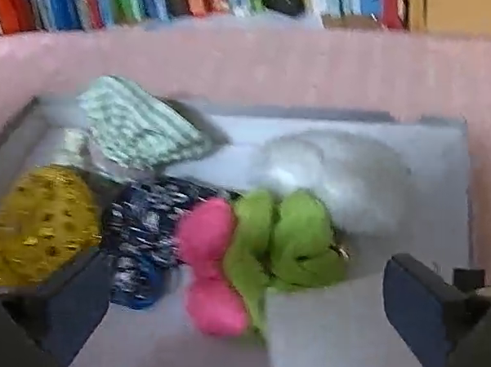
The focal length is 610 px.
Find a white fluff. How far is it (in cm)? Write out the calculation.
Location: (351, 173)
Edge pixels: (271, 141), (407, 209)
Size in pixels = √((407 - 271)² + (209 - 141)²) = 152 px
Actual size ≈ 7.9 cm
Depth = focal length · actual size / size in pixels = 610 · 7.9 / 152 = 31.7 cm
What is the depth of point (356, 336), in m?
0.20
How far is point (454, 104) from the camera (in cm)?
40.9
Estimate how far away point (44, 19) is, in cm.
58.7
